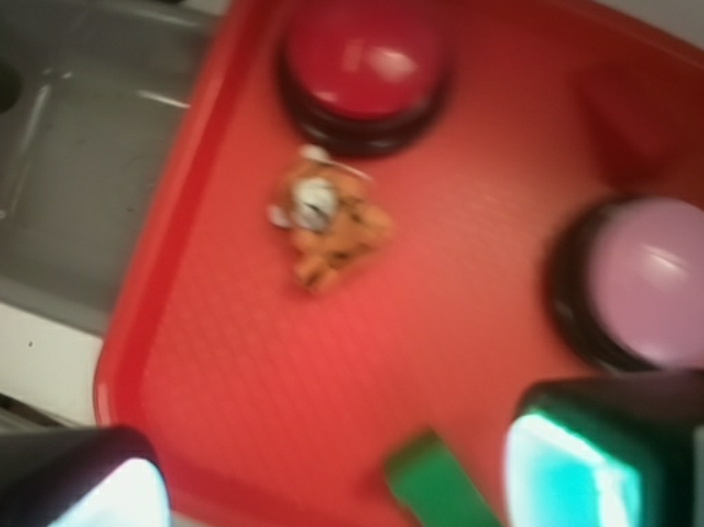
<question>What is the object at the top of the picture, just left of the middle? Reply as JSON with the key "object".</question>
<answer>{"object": "red dome-shaped push button with a black base"}</answer>
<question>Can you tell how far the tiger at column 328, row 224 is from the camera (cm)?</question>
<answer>22.5</answer>
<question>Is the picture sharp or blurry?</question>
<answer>Somewhat blurry</answer>
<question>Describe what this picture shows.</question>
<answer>A red tray holds a small orange tiger toy, a red and a pink dome-shaped button with black bases, and a red and a green block-like object, with parts of the gripper showing at the bottom edge.</answer>
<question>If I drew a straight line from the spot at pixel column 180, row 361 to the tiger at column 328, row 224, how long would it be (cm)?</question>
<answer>10.3</answer>
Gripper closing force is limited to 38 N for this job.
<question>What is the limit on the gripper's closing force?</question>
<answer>The gripper's closing force is limited to 38 N.</answer>
